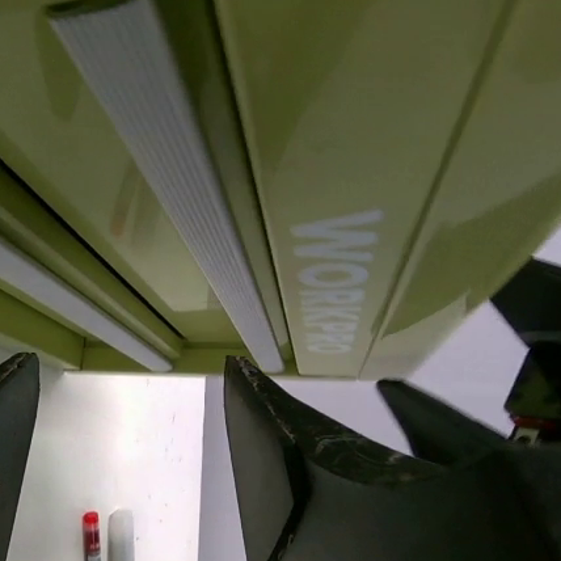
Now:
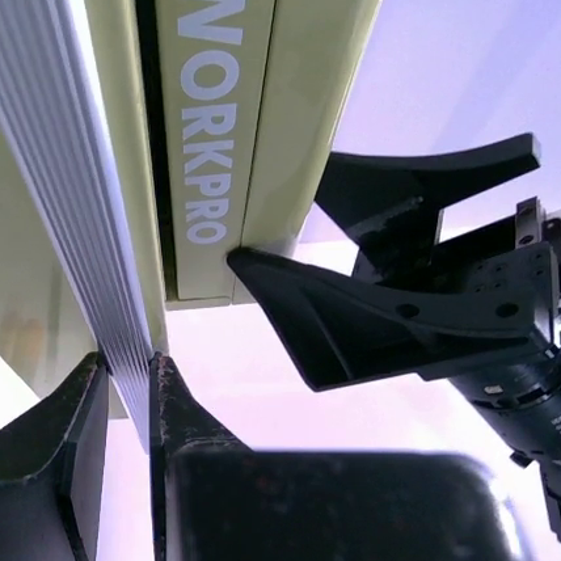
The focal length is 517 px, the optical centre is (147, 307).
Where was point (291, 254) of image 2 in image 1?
[428, 359]
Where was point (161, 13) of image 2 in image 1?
[277, 246]
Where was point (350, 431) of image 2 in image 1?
hidden
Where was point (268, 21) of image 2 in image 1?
[405, 248]
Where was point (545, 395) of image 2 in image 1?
out of view
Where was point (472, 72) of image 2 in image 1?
out of view
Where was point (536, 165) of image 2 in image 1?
out of view
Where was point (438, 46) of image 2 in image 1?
out of view
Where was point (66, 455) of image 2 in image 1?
on the gripper
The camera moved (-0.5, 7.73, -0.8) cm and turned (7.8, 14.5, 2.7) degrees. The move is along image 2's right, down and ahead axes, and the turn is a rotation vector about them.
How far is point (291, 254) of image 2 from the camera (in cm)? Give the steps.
Match in image 1: (428, 359)
Lens distortion: small
With the camera's turn undone = (428, 359) rotated by (-7.8, -14.5, -2.7) degrees = (283, 414)
Parallax in y = 414 - 254 = 160 px
Pixels from centre = 414 - 307 = 107 px
Depth = (focal length × move down - pixels from centre × move ahead) / parallax = (517 × 7.73 - 107 × (-0.8)) / 160 = (3996.41 - (-85.6)) / 160 = 4082.01 / 160 = 25.5 cm
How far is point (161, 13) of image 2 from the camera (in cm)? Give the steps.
Match in image 1: (277, 246)
Lens distortion: small
With the camera's turn undone = (277, 246) rotated by (-7.8, -14.5, -2.7) degrees = (142, 315)
Parallax in y = 315 - 13 = 302 px
Pixels from centre = 315 - 307 = 8 px
Depth = (focal length × move down - pixels from centre × move ahead) / parallax = (517 × 7.73 - 8 × (-0.8)) / 302 = (3996.41 - (-6.4)) / 302 = 4002.81 / 302 = 13.3 cm
